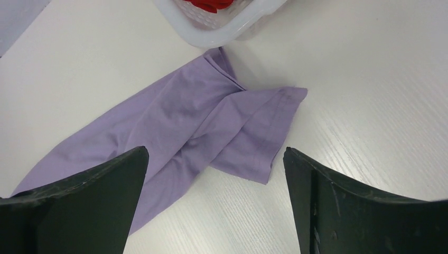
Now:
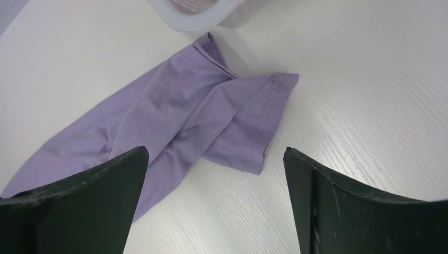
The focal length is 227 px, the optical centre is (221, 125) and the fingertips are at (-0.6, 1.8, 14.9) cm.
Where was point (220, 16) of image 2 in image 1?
[235, 33]
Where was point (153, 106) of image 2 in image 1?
[164, 114]
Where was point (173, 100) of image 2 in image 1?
[183, 110]
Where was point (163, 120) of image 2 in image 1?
[173, 128]
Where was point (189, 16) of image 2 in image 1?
[204, 32]
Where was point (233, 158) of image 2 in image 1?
[241, 167]
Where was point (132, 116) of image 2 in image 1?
[143, 124]
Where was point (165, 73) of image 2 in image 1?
[177, 83]
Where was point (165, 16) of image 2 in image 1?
[181, 31]
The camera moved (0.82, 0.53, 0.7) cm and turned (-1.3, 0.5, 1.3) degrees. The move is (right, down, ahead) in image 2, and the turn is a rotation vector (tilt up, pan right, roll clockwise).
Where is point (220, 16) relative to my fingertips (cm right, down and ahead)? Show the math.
Match in image 1: (235, 33)
Lens distortion: small
Corrected for the turn = (235, 33) rotated by (1.3, -0.5, -1.3) degrees = (231, 27)
Shift in x = 231 - 220 = 11 px
Pixels from centre = 231 - 221 = 10 px
Depth = (focal length × move right - pixels from centre × move ahead) / shift = (227 × 0.82 - 10 × 0.7) / 11 = (186.14 - 7) / 11 = 179.14 / 11 = 16.3 cm
Right of the camera = (x - centre x) × depth / focal length = (220 - 221) × 16.3 / 227 = -0.1 cm
Down from the camera = (y - centre y) × depth / focal length = (16 - 125) × 16.3 / 227 = -7.8 cm
Offset = (right, down, depth) - fingertips = (-0.1, -7.8, 16.3) - (-0.6, 1.8, 14.9) = (0.5, -9.6, 1.4) cm
Is that point where the fingertips would close? no
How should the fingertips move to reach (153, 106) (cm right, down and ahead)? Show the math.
Match in image 1: (164, 114)
Lens distortion: small
Corrected for the turn = (164, 114) rotated by (1.3, -0.5, -1.3) degrees = (162, 110)
Shift in x = 162 - 153 = 9 px, too small to triangulate
Depth ≈ 26.7 cm
Right of the camera = (x - centre x) × depth / focal length = (153 - 221) × 26.7 / 227 = -8.0 cm
Down from the camera = (y - centre y) × depth / focal length = (106 - 125) × 26.7 / 227 = -2.2 cm
Offset = (right, down, depth) - fingertips = (-8.0, -2.2, 26.7) - (-0.6, 1.8, 14.9) = (-7.4, -4.0, 11.8) cm
Is that point where the fingertips would close? no
